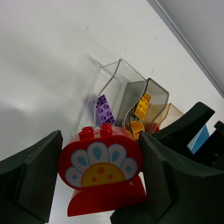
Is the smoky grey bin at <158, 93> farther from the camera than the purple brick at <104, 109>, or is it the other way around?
The smoky grey bin.
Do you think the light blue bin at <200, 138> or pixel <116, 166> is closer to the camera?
Pixel <116, 166>.
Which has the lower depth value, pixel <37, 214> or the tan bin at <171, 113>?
Pixel <37, 214>.
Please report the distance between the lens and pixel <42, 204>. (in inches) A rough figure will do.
4 inches.
